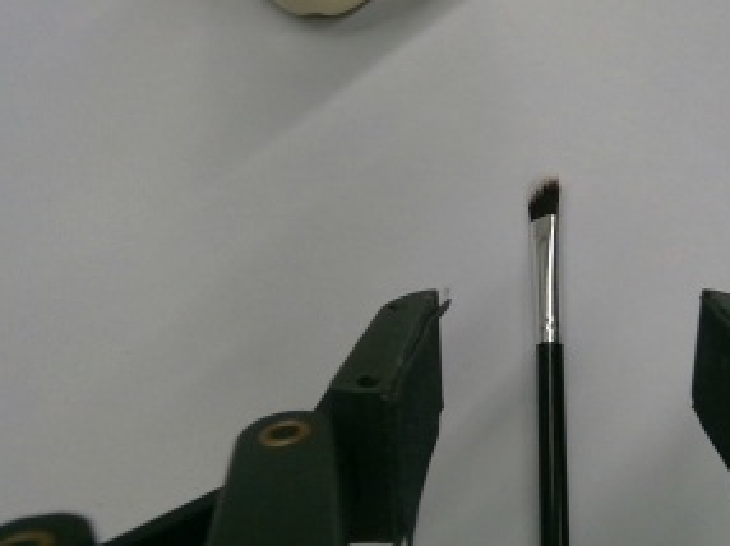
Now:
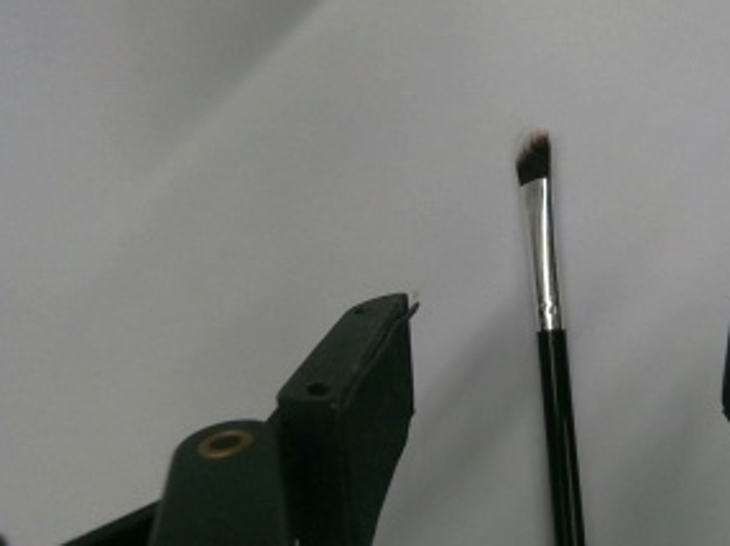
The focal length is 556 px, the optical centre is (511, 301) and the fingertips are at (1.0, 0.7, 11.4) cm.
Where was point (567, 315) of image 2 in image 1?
[565, 331]
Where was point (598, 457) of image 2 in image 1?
[588, 462]
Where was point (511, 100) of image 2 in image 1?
[529, 151]
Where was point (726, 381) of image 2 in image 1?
[694, 376]
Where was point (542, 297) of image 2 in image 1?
[544, 314]
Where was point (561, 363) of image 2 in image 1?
[557, 375]
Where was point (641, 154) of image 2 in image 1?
[638, 201]
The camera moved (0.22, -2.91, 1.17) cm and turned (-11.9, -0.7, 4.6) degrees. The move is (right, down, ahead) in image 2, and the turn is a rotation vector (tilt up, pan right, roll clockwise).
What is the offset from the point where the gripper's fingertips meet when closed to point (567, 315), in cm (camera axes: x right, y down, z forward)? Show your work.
Same point in image 1: (565, 331)
Lens distortion: small
Without the rotation = (565, 331) rotated by (11.9, 0.7, -4.6) degrees = (570, 210)
Disparity in y = 210 - 315 = -105 px
Pixels from centre = 210 - 301 = -91 px
Depth = (focal length · move down - pixels from centre · move ahead) / disparity = (556 · (-2.91) - (-91) · 1.17) / (-105) = (-1617.96 - (-106.47)) / (-105) = -1511.49 / (-105) = 14.4 cm
Right of the camera = (x - centre x) · depth / focal length = (567 - 511) · 14.4 / 556 = 1.5 cm
Down from the camera = (y - centre y) · depth / focal length = (315 - 301) · 14.4 / 556 = 0.4 cm
Offset = (right, down, depth) - fingertips = (1.5, 0.4, 14.4) - (1.0, 0.7, 11.4) = (0.5, -0.3, 3.0) cm
Between the fingers? no
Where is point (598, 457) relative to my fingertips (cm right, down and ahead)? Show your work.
Same point in image 1: (588, 462)
Lens distortion: small
Without the rotation = (588, 462) rotated by (11.9, 0.7, -4.6) degrees = (600, 336)
Disparity in y = 336 - 457 = -121 px
Pixels from centre = 336 - 301 = 35 px
Depth = (focal length · move down - pixels from centre · move ahead) / disparity = (556 · (-2.91) - 35 · 1.17) / (-121) = (-1617.96 - 40.95) / (-121) = -1658.91 / (-121) = 13.7 cm
Right of the camera = (x - centre x) · depth / focal length = (598 - 511) · 13.7 / 556 = 2.1 cm
Down from the camera = (y - centre y) · depth / focal length = (457 - 301) · 13.7 / 556 = 3.8 cm
Offset = (right, down, depth) - fingertips = (2.1, 3.8, 13.7) - (1.0, 0.7, 11.4) = (1.1, 3.1, 2.3) cm
Between the fingers? no
